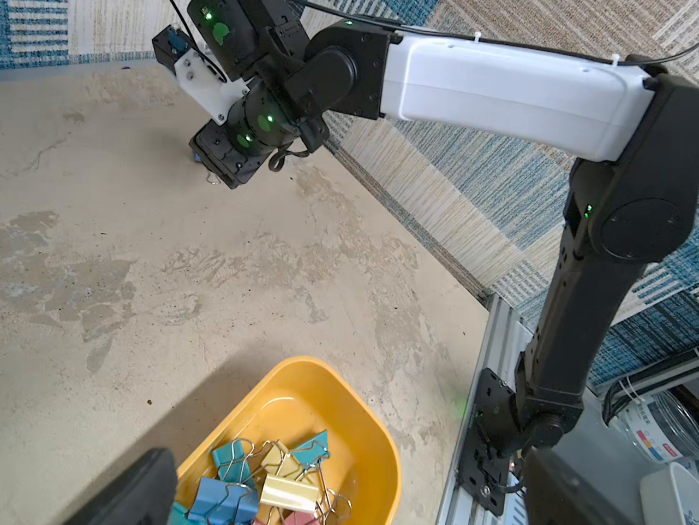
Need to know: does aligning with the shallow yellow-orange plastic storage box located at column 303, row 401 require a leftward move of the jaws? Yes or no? Yes
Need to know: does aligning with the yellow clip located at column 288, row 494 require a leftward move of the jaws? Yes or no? Yes
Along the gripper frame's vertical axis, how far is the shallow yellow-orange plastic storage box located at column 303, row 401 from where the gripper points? Shift 228mm down.
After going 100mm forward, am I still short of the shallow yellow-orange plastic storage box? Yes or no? Yes
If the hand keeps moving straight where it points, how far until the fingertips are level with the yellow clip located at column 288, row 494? Roughly 128mm ahead of the tips.
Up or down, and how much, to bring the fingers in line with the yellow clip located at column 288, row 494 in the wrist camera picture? 216mm down in the tool frame.
